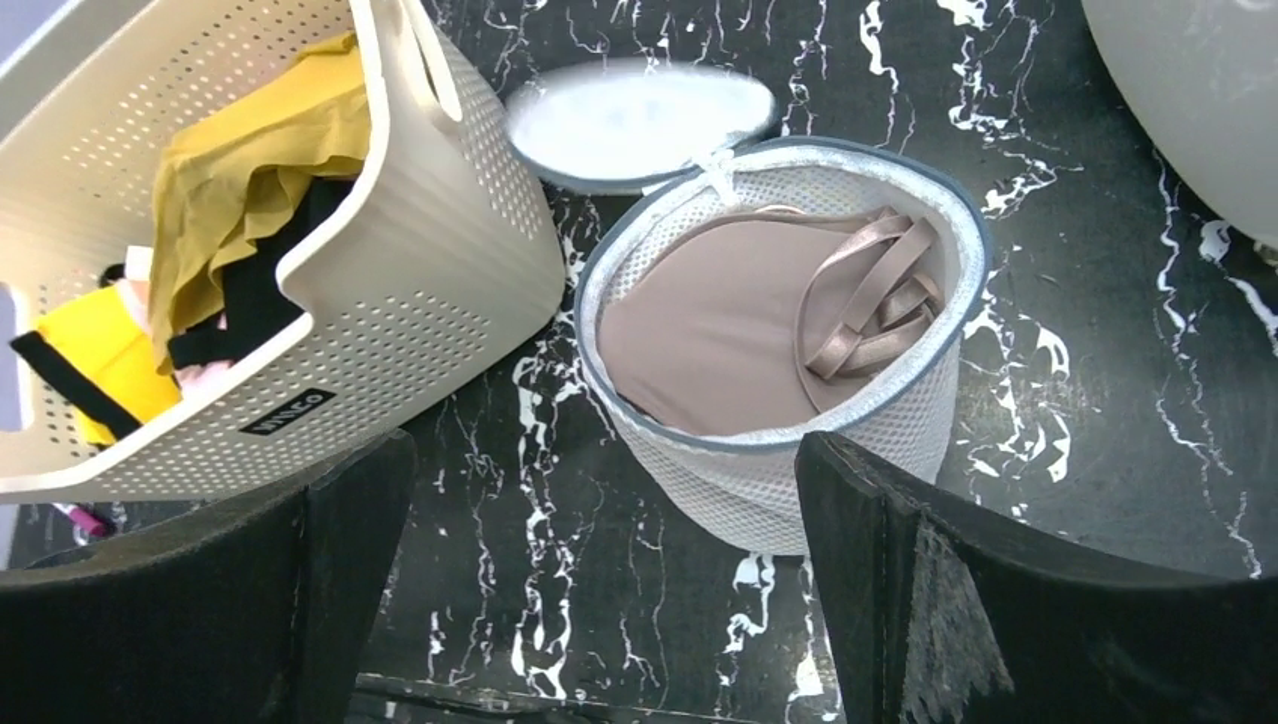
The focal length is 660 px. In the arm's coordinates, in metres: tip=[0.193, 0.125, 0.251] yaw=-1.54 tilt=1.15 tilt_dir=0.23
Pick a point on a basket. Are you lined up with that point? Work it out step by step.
Basket: at (725, 475)
Where the gripper would land, going straight down: (740, 476)
Gap right in the image ≈ -0.007 m
Gap up in the image ≈ 0.001 m
Image right, in the arm's axes = (cos(yaw), sin(yaw)) = (cos(-1.54), sin(-1.54)) = (0.031, -1.000)
Image up, in the arm's axes = (-sin(yaw), cos(yaw)) = (1.000, 0.031)
Move = gap right * image right + gap up * image up = -0.007 * (0.031, -1.000) + 0.001 * (1.000, 0.031) = (0.001, 0.007) m
New position = tip + move = (0.193, 0.125) + (0.001, 0.007) = (0.194, 0.132) m
Distance to move = sqrt(0.001^2 + 0.007^2) = 0.007 m
Lined up (within 0.02 m)? 0.007 < 0.02, so yes
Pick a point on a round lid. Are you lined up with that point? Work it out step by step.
Round lid: at (614, 124)
Where the gripper would land, going straight down: (740, 476)
Gap right in the image ≈ -0.069 m
Gap up in the image ≈ 0.196 m
Image right, in the arm's axes = (cos(yaw), sin(yaw)) = (cos(-1.54), sin(-1.54)) = (0.031, -1.000)
Image up, in the arm's axes = (-sin(yaw), cos(yaw)) = (1.000, 0.031)
Move = gap right * image right + gap up * image up = -0.069 * (0.031, -1.000) + 0.196 * (1.000, 0.031) = (0.194, 0.075) m
New position = tip + move = (0.193, 0.125) + (0.194, 0.075) = (0.387, 0.200) m
Distance to move = sqrt(0.194^2 + 0.075^2) = 0.208 m
Lined up (within 0.02 m)? 0.208 >= 0.02, so no
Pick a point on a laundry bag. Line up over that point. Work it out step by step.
Laundry bag: at (684, 113)
Where the gripper would land, going straight down: (740, 476)
Gap right in the image ≈ -0.030 m
Gap up in the image ≈ 0.196 m
Image right, in the arm's axes = (cos(yaw), sin(yaw)) = (cos(-1.54), sin(-1.54)) = (0.031, -1.000)
Image up, in the arm's axes = (-sin(yaw), cos(yaw)) = (1.000, 0.031)
Move = gap right * image right + gap up * image up = -0.030 * (0.031, -1.000) + 0.196 * (1.000, 0.031) = (0.195, 0.036) m
New position = tip + move = (0.193, 0.125) + (0.195, 0.036) = (0.388, 0.161) m
Distance to move = sqrt(0.195^2 + 0.036^2) = 0.198 m
Already lined up (within 0.02 m)? 0.198 >= 0.02, so no
